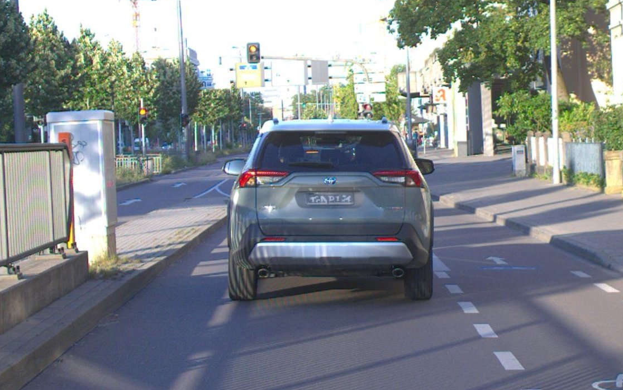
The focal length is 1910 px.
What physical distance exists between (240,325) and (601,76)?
5478 cm

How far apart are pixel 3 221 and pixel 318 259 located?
324cm

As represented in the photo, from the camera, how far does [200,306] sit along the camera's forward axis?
58.2 ft

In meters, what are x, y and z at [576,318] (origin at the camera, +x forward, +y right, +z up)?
(16.41, 2.27, -1.05)

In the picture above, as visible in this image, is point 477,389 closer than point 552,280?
Yes

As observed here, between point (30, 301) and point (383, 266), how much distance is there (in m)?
3.54

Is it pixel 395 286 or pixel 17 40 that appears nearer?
pixel 395 286

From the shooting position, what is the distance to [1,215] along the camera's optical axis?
45.4 ft

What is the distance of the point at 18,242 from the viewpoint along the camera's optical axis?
14393 millimetres

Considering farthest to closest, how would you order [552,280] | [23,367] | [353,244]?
[552,280]
[353,244]
[23,367]

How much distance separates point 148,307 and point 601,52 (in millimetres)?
53457

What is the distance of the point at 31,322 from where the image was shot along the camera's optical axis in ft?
45.3

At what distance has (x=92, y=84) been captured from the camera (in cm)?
6634

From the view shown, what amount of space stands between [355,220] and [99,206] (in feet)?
18.9

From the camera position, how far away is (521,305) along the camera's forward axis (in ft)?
58.1

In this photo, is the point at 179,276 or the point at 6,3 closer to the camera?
the point at 179,276

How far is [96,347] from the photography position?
14312 mm

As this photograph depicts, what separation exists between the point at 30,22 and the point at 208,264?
3285 centimetres

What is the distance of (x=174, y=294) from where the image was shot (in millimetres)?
19152

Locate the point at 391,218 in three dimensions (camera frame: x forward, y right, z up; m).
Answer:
(16.08, 0.68, -0.20)

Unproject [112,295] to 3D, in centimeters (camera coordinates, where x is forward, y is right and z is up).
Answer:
(1730, -180, -90)

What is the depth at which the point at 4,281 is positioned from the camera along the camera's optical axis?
13955 mm

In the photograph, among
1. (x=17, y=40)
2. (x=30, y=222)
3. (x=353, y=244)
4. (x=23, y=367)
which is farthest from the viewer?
(x=17, y=40)
